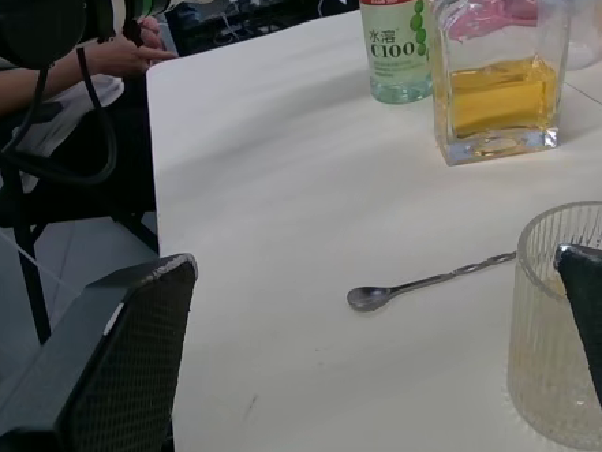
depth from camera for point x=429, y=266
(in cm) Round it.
34

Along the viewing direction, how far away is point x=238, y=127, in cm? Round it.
53

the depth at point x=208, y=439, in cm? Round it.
28

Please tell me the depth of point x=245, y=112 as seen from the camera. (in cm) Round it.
55

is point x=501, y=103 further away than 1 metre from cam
no

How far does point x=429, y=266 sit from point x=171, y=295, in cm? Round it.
28

